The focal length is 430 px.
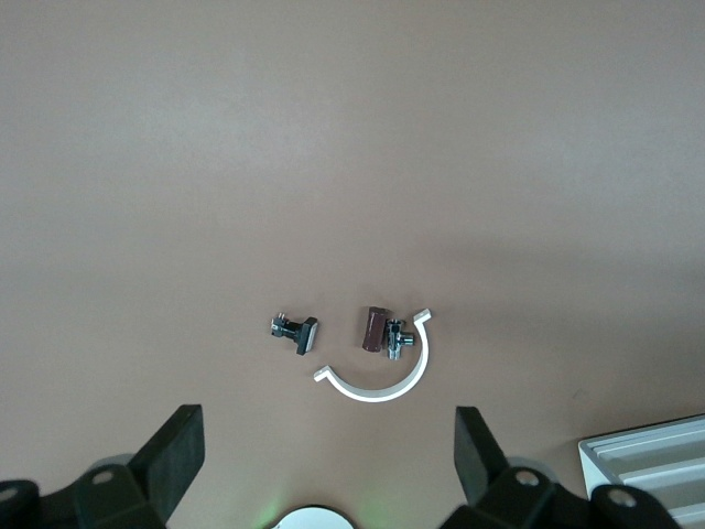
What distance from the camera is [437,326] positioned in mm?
637

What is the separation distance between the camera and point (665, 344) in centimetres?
63.5

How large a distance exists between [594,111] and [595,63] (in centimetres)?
6.1

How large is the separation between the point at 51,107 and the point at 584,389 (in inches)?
34.60

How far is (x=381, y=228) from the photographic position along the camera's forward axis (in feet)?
2.004

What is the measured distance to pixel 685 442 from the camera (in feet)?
2.094

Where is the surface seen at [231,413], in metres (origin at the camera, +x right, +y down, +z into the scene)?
(-0.197, 0.230, 0.676)

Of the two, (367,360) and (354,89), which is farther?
(367,360)

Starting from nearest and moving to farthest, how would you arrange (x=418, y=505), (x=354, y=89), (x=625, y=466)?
(x=354, y=89) < (x=625, y=466) < (x=418, y=505)

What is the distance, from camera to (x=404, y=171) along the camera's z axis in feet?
1.947

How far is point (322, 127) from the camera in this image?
0.585 metres

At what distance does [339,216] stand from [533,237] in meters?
0.278

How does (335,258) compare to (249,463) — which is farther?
(249,463)

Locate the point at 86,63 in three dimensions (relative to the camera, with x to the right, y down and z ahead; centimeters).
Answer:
(-36.6, -28.0, 57.5)

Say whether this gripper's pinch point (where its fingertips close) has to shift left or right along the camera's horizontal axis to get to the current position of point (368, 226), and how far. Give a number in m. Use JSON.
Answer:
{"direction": "right", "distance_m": 0.028}

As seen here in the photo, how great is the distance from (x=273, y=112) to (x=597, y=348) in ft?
1.916

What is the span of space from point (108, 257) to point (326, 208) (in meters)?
0.334

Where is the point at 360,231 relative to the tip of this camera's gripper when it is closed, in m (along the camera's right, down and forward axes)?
(0.017, -0.115, 0.448)

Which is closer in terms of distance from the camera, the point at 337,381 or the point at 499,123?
the point at 499,123

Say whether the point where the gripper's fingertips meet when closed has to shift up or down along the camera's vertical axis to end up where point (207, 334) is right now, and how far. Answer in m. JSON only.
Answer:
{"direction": "down", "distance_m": 0.037}

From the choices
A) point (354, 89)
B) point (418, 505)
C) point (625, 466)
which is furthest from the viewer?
point (418, 505)

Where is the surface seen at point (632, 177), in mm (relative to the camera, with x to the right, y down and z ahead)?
(384, -126, 587)

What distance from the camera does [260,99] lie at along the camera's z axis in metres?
0.579

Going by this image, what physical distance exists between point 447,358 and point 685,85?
48.9 centimetres

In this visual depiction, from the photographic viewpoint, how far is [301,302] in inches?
25.04

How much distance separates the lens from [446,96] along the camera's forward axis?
0.572 m

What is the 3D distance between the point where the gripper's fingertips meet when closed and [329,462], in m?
0.582
